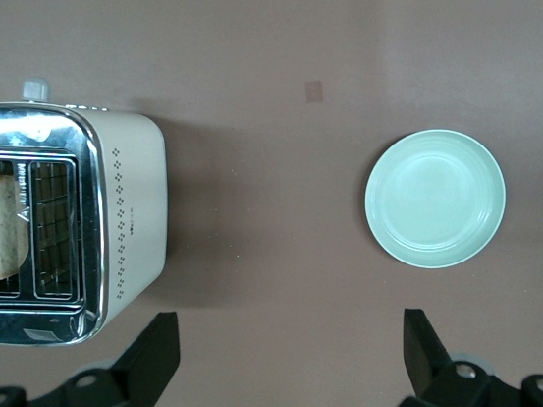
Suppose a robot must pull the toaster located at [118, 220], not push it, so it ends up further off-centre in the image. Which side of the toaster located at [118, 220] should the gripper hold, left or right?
left
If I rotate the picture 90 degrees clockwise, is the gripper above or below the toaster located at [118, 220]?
below
